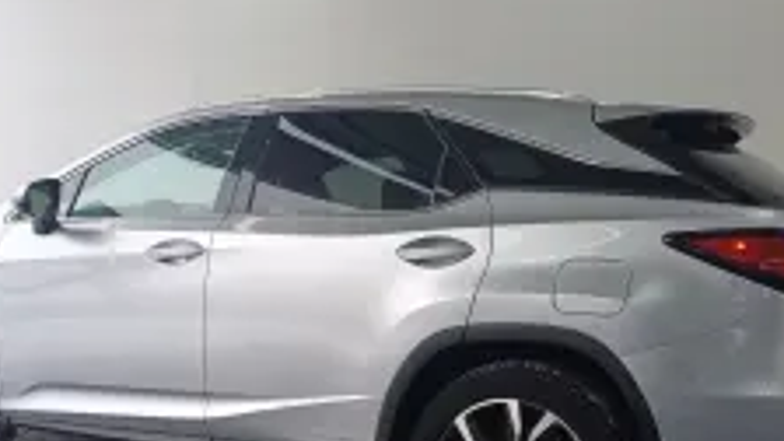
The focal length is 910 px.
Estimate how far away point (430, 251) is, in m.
2.949
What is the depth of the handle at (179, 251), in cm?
344.4
